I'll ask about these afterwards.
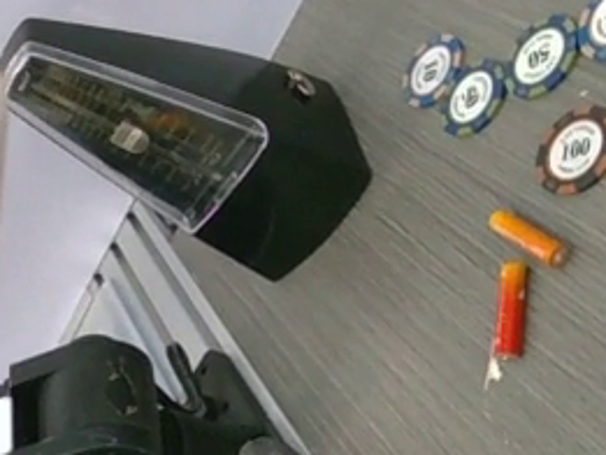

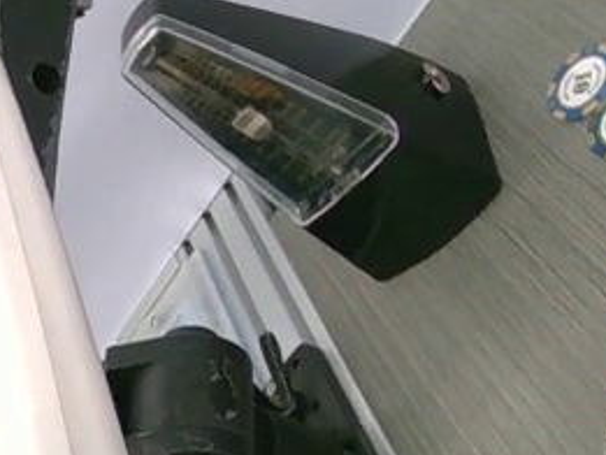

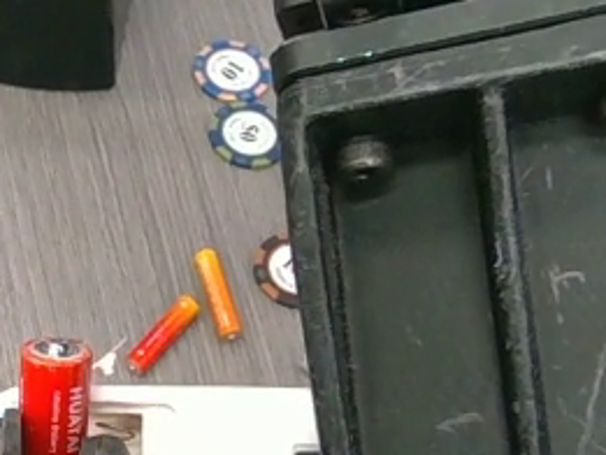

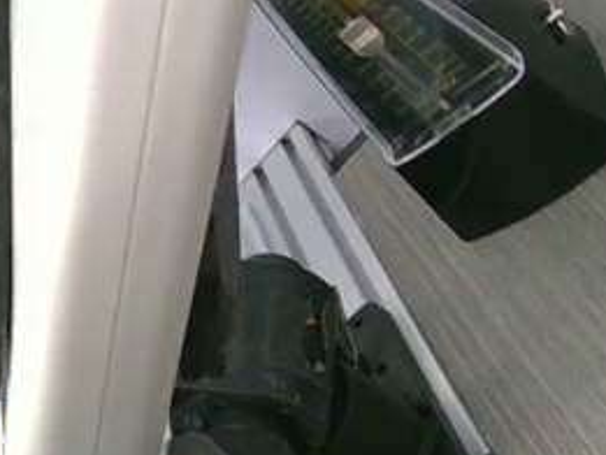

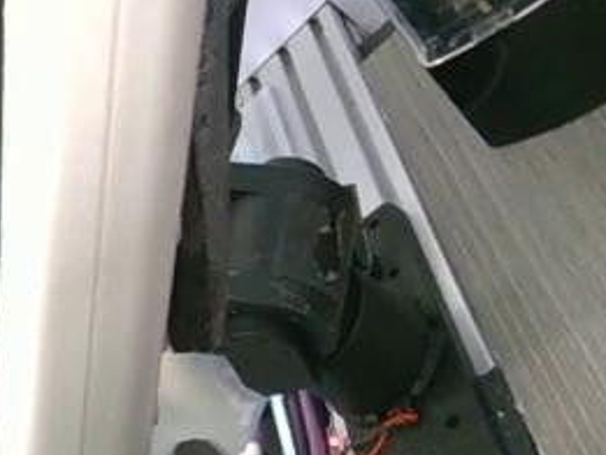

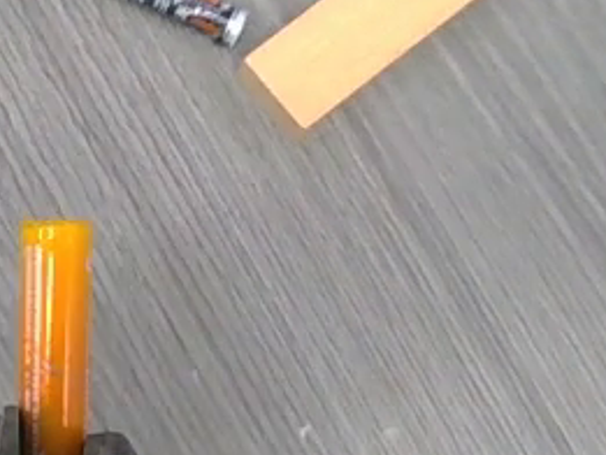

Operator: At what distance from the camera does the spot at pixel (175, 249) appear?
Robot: approx. 27.3 cm
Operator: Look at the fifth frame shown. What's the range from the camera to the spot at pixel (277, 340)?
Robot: approx. 42.5 cm
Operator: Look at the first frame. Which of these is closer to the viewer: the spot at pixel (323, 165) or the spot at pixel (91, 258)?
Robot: the spot at pixel (323, 165)
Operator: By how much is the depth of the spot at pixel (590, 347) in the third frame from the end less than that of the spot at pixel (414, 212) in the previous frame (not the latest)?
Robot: 10.6 cm
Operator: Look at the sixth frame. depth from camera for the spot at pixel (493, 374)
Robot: approx. 28.6 cm
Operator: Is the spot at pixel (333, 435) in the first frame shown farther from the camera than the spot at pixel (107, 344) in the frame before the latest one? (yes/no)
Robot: yes
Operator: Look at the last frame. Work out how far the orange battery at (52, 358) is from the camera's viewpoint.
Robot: approx. 13.6 cm
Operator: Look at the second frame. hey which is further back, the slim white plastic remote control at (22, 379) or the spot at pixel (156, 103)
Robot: the spot at pixel (156, 103)
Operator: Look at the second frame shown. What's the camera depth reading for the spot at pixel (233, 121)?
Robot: approx. 53.9 cm
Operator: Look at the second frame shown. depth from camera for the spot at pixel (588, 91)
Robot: approx. 54.4 cm
